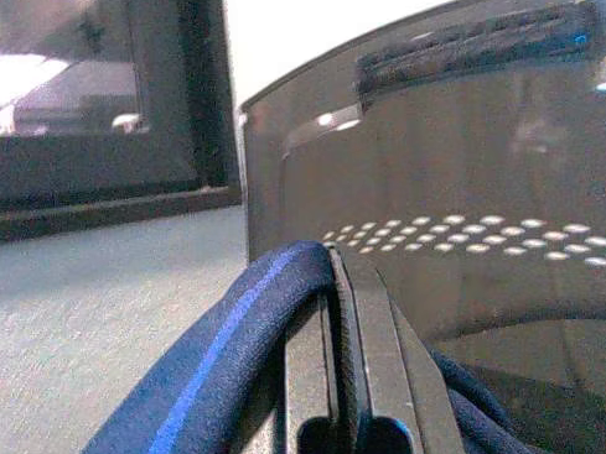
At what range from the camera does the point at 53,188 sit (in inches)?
21.13

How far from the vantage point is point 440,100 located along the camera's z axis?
349 mm

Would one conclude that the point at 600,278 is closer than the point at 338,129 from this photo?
Yes

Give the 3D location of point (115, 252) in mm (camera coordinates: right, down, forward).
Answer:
(-202, 28, 531)

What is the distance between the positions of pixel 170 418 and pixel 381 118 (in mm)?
342

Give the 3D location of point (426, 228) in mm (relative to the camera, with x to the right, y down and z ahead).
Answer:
(88, 0, 365)

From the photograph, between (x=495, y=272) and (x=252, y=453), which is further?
(x=495, y=272)

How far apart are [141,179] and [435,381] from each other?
58.7 centimetres

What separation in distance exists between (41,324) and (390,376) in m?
0.50

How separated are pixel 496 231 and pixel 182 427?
0.31 metres

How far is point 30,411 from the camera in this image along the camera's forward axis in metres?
0.48

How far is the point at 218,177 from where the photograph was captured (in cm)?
67.1

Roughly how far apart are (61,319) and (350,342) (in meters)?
0.49

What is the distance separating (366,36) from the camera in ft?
1.30

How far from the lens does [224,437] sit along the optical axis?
0.06m

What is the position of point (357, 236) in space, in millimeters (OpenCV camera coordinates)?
(42, 7, 399)

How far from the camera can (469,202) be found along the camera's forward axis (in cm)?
34.4

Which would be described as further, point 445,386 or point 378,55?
point 378,55

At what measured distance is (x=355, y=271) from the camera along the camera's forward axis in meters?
0.09

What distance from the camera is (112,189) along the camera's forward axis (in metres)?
0.58

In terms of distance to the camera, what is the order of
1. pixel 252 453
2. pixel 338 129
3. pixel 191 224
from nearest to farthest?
1. pixel 252 453
2. pixel 338 129
3. pixel 191 224

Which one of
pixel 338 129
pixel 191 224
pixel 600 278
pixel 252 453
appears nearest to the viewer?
pixel 252 453

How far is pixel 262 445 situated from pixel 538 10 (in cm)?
32.7
